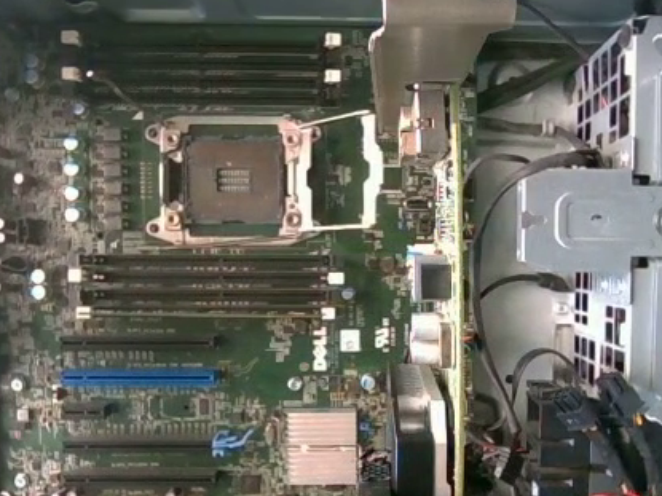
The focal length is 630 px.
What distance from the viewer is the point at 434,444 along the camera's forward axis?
0.404 ft

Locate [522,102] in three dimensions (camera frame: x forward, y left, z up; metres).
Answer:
(0.389, -0.120, 0.091)

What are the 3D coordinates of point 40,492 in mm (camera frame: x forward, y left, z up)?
(386, 174, -147)

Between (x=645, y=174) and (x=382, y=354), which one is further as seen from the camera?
(x=382, y=354)

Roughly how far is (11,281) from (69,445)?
103 mm

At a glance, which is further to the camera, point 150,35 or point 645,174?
point 150,35

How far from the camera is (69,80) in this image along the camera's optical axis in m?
0.374

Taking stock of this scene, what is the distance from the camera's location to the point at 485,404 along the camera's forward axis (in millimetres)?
372

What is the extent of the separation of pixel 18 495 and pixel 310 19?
33.2 centimetres

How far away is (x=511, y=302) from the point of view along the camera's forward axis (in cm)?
38.0

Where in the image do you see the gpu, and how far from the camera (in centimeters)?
(428, 429), 12.5 centimeters

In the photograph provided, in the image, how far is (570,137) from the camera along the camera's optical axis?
1.213 feet

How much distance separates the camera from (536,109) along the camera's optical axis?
0.389 metres

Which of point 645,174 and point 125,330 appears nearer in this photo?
point 645,174

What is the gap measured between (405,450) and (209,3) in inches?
12.09

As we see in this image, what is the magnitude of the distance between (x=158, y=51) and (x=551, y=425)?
0.302 meters

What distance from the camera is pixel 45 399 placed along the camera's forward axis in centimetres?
38.8

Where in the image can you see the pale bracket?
(431, 32)

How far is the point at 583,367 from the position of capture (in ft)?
1.160
